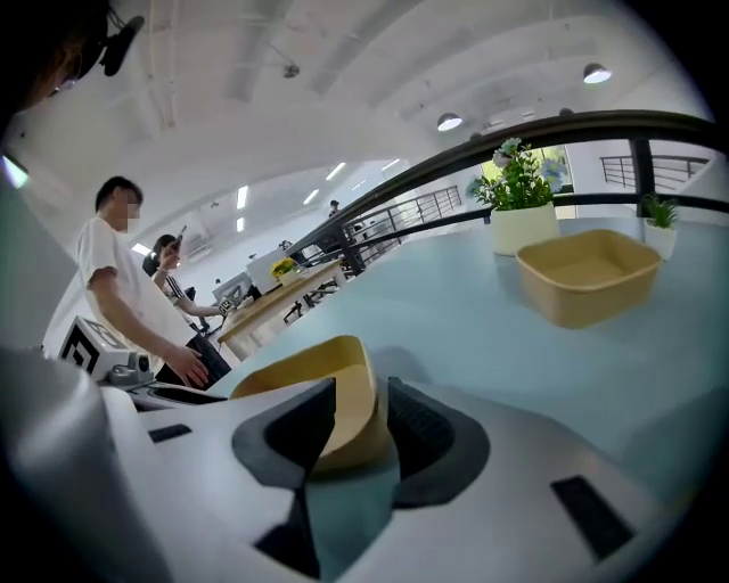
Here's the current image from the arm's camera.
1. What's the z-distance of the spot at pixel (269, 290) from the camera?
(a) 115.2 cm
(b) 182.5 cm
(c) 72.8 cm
a
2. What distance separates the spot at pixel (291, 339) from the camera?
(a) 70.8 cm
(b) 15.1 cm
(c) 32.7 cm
c
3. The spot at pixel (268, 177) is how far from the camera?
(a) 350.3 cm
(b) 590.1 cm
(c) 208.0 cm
c
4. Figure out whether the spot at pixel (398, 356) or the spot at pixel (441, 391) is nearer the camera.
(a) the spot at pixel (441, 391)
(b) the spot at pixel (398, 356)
a
